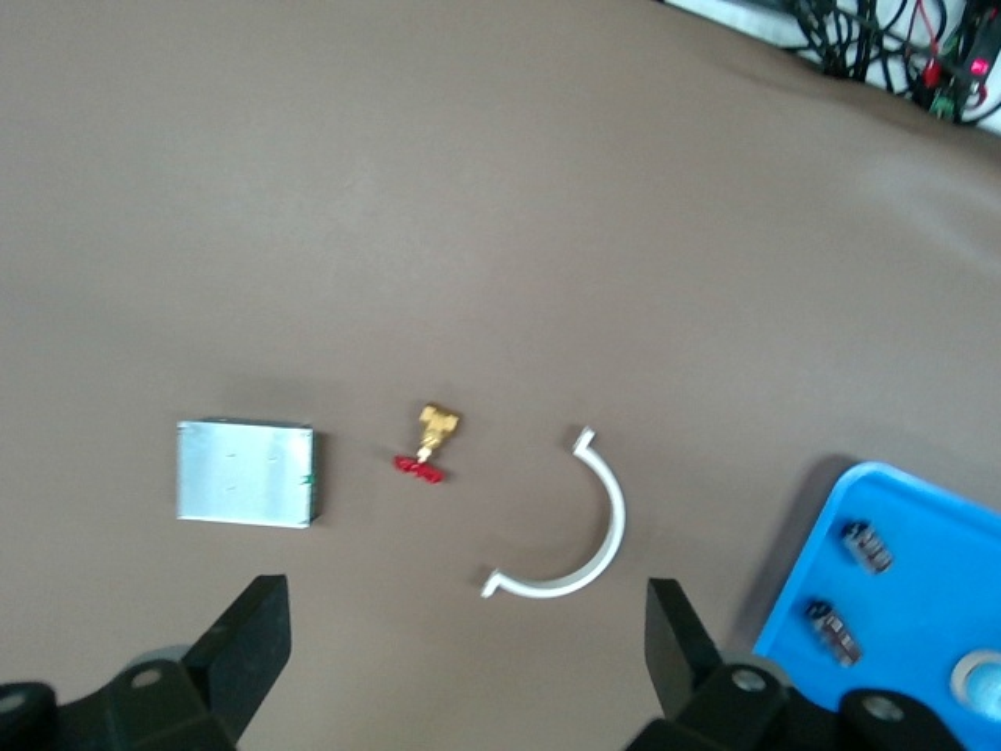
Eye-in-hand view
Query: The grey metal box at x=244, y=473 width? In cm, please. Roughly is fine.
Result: 13 cm
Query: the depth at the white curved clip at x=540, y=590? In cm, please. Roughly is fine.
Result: 61 cm
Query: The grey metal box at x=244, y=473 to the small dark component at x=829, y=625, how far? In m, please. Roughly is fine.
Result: 0.60 m
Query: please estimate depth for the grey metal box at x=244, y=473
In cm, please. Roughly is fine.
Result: 59 cm
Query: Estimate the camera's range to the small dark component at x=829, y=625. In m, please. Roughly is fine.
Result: 0.60 m
